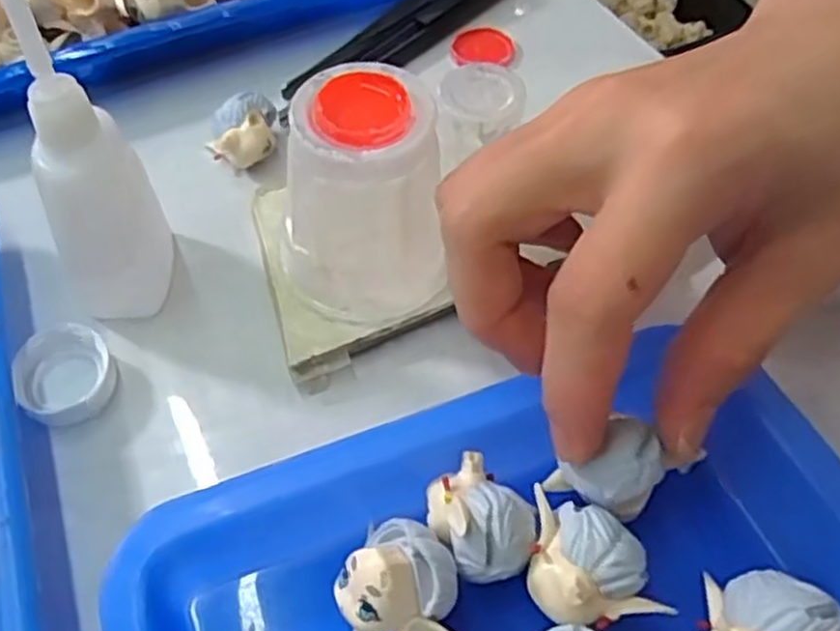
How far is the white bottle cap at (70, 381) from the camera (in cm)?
23.8
